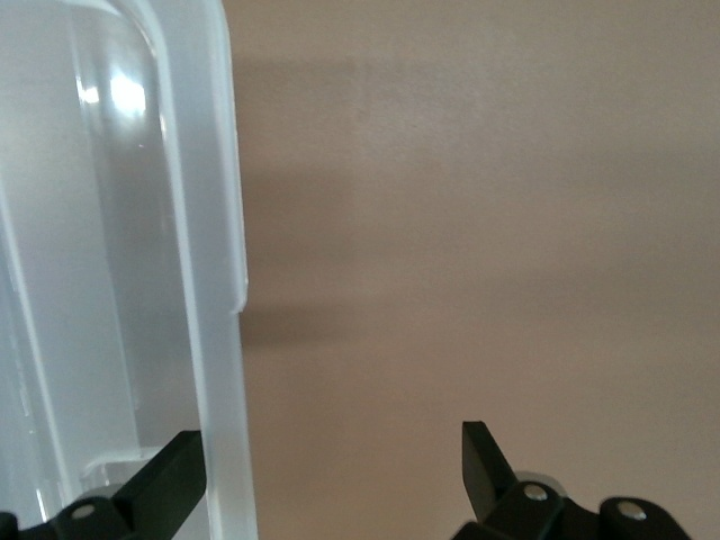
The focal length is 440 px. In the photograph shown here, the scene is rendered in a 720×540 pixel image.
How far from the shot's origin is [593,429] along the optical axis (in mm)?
365

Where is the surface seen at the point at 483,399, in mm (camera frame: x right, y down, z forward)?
(96, 102, 345)

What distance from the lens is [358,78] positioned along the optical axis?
0.272 m

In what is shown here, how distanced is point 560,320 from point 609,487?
176 millimetres

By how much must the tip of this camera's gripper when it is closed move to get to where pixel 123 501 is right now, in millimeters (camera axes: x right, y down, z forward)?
(-48, -3, -57)

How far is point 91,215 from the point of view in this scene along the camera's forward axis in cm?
22.4

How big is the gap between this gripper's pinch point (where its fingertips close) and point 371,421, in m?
0.185

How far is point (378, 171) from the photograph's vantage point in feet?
0.947

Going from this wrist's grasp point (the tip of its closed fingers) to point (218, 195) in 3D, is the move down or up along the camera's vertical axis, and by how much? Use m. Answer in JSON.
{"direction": "up", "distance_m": 0.086}

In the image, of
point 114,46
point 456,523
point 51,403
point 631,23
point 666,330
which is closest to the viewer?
point 114,46

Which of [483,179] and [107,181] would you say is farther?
[483,179]

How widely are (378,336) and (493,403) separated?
4.42 inches

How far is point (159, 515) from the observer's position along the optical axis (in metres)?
0.117

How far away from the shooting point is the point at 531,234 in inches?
12.30

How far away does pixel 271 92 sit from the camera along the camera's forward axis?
0.269 metres

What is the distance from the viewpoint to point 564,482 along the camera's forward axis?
0.376 meters

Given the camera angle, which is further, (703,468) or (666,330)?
(703,468)

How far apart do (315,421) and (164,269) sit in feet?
0.552

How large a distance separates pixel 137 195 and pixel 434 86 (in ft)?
0.620

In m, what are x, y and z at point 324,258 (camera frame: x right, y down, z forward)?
(-0.026, -0.009, 0.300)

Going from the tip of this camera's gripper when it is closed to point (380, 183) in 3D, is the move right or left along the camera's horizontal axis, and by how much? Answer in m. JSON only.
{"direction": "right", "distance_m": 0.023}

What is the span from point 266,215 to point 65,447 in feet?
0.589

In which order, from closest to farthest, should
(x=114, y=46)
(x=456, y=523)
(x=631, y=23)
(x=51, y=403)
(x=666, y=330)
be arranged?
(x=114, y=46) → (x=51, y=403) → (x=631, y=23) → (x=666, y=330) → (x=456, y=523)

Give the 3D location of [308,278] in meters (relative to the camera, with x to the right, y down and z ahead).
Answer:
(-0.037, 0.005, 0.303)

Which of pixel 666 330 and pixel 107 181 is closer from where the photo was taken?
pixel 107 181

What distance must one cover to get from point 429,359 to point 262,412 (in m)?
0.131

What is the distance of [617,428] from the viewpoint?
367 millimetres
